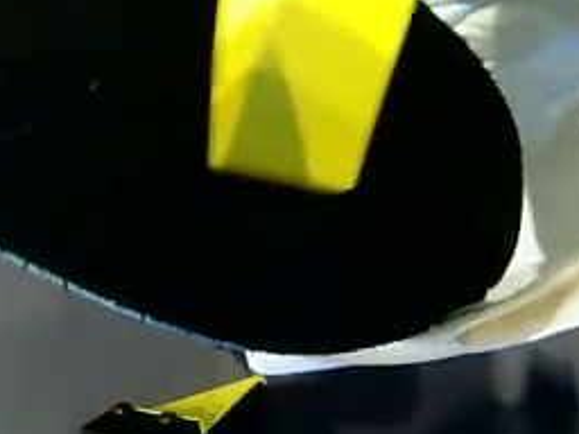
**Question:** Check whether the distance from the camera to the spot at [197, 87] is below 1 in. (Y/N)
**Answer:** N

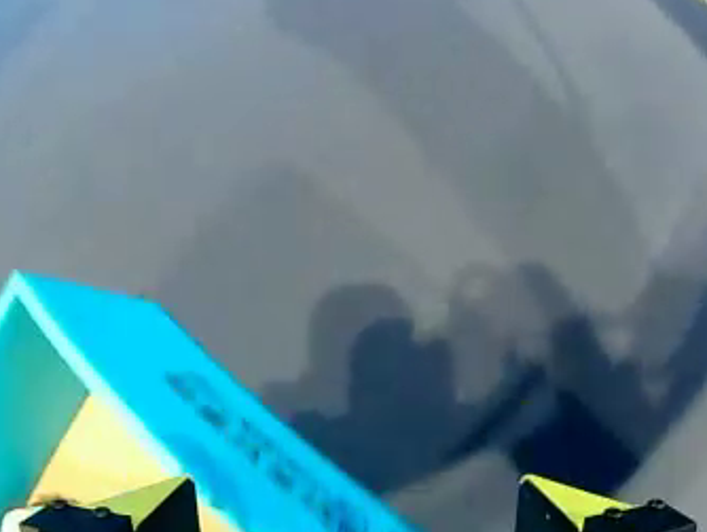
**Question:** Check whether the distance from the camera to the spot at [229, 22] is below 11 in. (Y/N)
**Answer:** N

